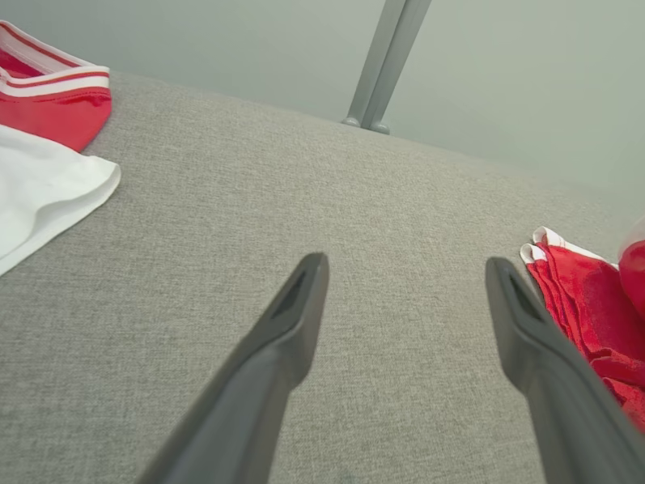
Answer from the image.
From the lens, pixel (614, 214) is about 443 millimetres away.
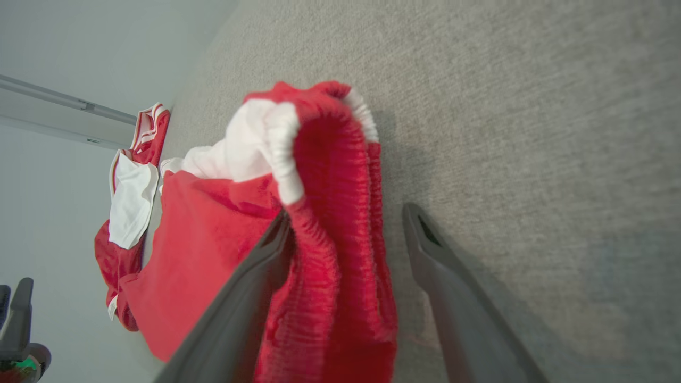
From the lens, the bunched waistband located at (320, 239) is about 91 millimetres away.
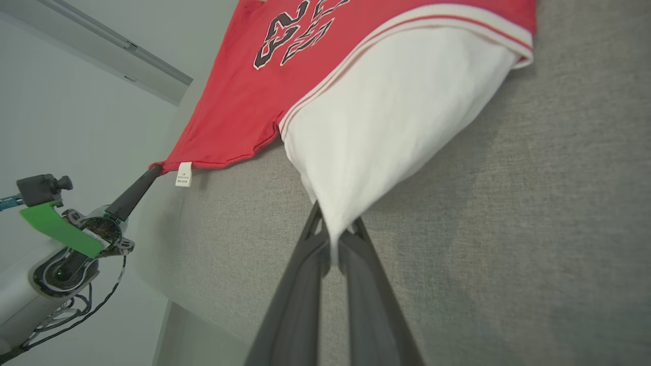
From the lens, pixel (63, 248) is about 257 millimetres away.
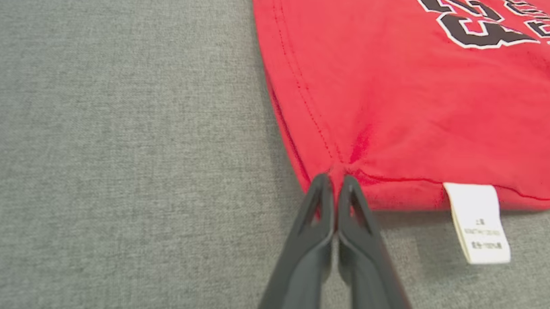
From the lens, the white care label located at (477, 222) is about 110 millimetres away.
